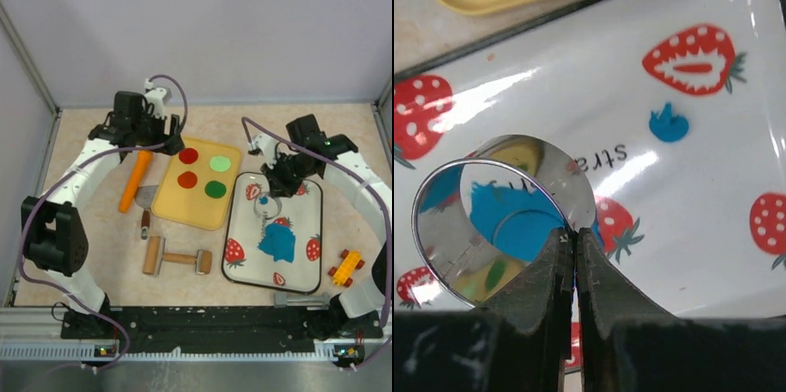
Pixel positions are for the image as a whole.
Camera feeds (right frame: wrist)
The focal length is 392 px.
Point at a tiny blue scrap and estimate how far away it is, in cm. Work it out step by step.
Position in the image: (669, 125)
Opposite edges: (654, 111), (682, 138)
Apparent size = sqrt((682 - 654)^2 + (138 - 111)^2) = 39 px
True size ≈ 2.8 cm
Distance from the camera = focal length * true size / apparent size = 392 * 2.8 / 39 = 28.1 cm
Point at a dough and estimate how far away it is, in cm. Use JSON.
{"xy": [512, 216], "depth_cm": 29.7}
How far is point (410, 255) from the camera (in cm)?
31.9
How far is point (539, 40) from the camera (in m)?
0.27
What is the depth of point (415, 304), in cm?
33.0
